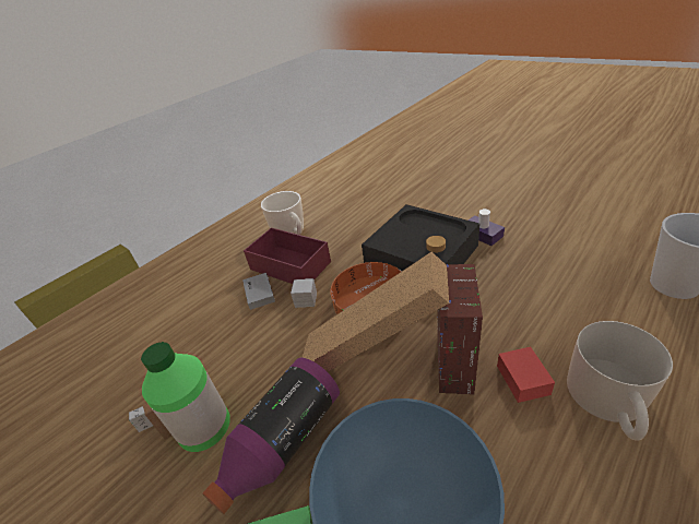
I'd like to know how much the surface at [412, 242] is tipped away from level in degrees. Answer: 0°
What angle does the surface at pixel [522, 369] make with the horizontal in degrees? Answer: 0°
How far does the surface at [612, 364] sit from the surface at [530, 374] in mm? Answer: 111 mm
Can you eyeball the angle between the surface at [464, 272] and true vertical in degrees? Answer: 90°
